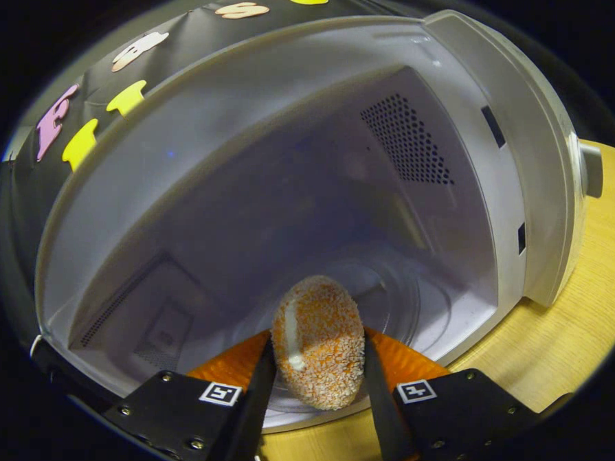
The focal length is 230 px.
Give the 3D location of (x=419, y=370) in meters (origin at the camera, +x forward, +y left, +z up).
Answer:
(0.074, -0.053, -0.075)

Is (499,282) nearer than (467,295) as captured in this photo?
Yes

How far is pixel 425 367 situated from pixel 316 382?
60mm

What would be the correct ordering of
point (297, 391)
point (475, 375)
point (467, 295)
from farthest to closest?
point (467, 295), point (297, 391), point (475, 375)

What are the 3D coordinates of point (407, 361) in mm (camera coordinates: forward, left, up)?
(84, -50, -75)

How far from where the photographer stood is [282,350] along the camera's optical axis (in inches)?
4.24

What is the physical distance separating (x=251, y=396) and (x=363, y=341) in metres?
0.077

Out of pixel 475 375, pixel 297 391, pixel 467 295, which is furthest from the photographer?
pixel 467 295

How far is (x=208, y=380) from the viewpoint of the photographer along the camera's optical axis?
7.0 cm

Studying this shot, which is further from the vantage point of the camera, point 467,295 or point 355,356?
point 467,295

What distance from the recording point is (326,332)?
0.111 metres

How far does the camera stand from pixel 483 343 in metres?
0.116

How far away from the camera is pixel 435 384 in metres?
0.055

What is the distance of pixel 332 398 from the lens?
0.292 ft

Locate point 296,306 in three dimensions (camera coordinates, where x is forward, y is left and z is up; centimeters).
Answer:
(12.3, 0.7, -5.0)

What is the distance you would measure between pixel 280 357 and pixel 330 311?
4.3cm

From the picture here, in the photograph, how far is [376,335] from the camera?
11.7 centimetres

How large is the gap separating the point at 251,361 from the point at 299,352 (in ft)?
0.090

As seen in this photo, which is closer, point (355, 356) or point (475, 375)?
point (475, 375)

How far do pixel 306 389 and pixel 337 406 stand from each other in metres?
0.024

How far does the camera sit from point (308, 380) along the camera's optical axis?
3.75 inches

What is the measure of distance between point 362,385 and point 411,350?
40mm

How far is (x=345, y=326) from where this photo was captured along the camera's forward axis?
113 millimetres
